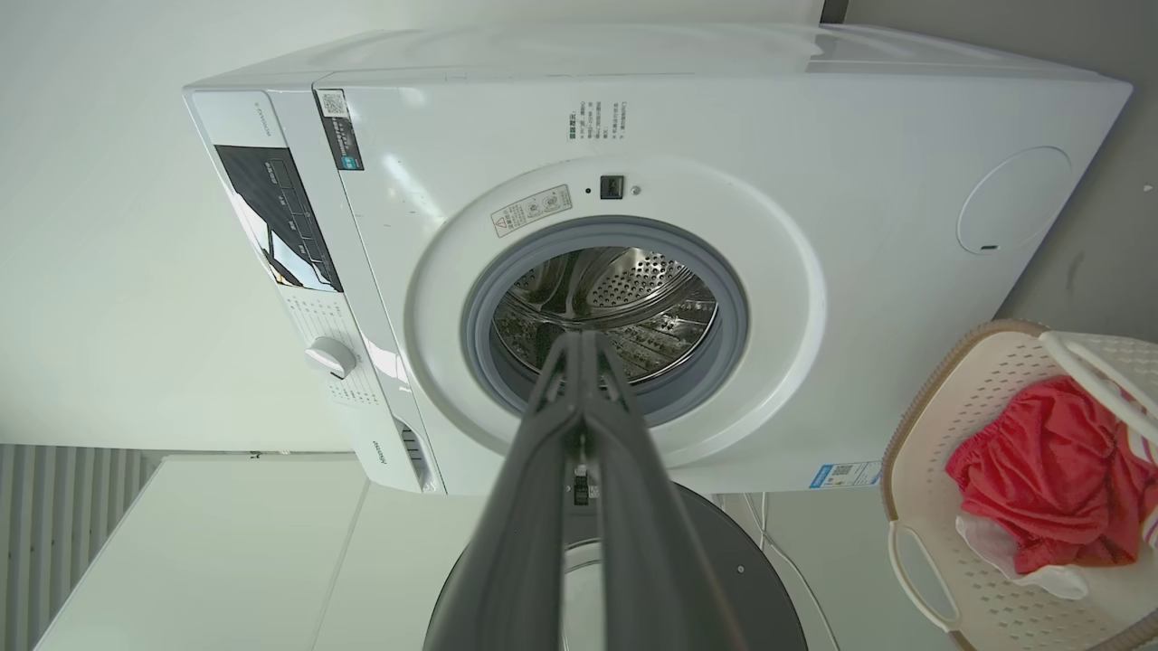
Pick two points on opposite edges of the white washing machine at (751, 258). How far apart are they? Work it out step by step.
True size: about 80.6 cm
Endpoints: (260, 260), (1029, 257)
Apparent size = sqrt((1029 - 260)^2 + (260 - 257)^2) = 769 px
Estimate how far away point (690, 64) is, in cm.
36.6
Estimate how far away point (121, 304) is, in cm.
119.9
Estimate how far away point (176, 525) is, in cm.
142.3
